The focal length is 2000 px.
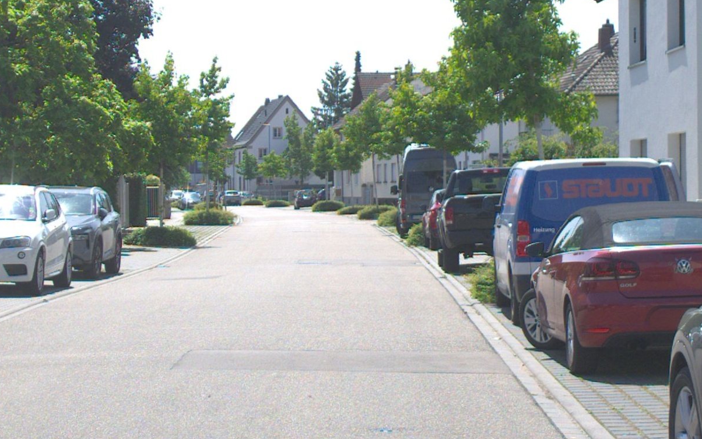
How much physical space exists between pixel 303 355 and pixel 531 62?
983 centimetres

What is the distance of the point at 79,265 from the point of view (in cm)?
3232

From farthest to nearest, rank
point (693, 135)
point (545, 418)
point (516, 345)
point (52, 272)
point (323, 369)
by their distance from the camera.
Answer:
point (693, 135)
point (52, 272)
point (516, 345)
point (323, 369)
point (545, 418)

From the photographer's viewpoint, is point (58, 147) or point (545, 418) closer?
point (545, 418)

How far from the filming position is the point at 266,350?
1934cm

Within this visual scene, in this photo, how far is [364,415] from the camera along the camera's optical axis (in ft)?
46.8

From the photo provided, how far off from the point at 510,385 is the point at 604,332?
2.98 ft

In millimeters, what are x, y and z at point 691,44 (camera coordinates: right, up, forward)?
(6116, 3118, 36204)

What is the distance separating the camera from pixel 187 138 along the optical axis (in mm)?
58056

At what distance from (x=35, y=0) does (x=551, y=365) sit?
118 ft

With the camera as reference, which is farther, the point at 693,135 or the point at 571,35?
the point at 693,135

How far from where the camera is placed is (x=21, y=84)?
53279 millimetres

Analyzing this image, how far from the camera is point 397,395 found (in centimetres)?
1572

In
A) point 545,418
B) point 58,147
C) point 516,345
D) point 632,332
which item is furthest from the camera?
point 58,147

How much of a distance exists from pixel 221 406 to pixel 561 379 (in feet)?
11.9

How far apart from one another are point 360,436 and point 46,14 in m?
38.4

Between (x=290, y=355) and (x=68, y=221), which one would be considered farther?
(x=68, y=221)

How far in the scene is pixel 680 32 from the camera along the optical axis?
36902mm

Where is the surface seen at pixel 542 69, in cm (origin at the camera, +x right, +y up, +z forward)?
(275, 215, 2885)

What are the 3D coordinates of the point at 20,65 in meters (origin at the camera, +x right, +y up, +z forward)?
(-8.13, 3.76, 48.85)

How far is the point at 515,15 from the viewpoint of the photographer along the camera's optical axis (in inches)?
1088

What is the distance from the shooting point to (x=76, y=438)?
12837 mm

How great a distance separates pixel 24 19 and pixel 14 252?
21602 millimetres
